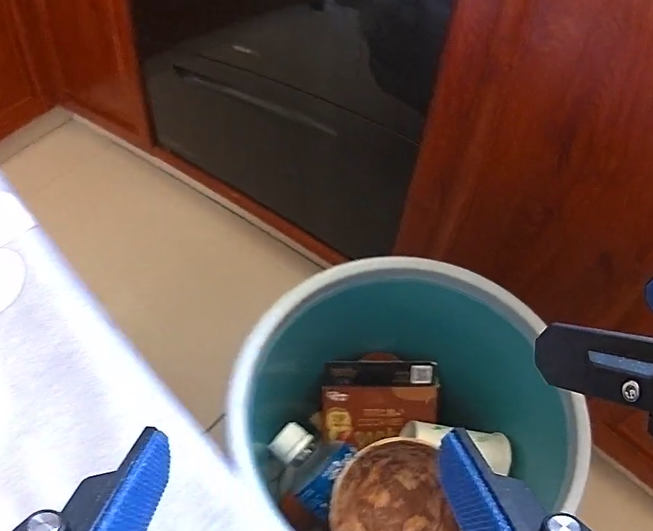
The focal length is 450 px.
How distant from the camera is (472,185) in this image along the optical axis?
0.50 m

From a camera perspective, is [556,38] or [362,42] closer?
[556,38]

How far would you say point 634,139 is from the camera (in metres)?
0.34

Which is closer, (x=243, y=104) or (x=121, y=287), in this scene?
(x=243, y=104)

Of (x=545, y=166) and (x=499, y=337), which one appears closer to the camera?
(x=499, y=337)

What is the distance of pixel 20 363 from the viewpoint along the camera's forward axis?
187 mm

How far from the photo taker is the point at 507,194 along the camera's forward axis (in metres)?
0.47

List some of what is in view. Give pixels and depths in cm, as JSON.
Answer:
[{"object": "brown carton", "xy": [379, 403], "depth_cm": 37.2}, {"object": "teal bin", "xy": [407, 270], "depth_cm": 31.8}, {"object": "black oven", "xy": [297, 31], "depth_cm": 51.3}, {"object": "brown-stained paper bowl", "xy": [395, 521], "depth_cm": 28.8}]

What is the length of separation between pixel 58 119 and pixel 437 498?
1359mm

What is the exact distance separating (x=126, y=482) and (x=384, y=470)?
258mm

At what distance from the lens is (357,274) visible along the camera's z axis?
0.31m

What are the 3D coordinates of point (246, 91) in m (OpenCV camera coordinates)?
(-0.117, -0.269, 0.644)

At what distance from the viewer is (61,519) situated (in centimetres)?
6.2

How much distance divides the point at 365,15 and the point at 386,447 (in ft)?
1.42

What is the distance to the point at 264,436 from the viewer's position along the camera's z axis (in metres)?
0.31

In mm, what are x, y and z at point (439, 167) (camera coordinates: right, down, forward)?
(132, -117, 510)

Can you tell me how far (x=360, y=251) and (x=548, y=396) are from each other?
1.510 ft

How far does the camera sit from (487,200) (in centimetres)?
49.8
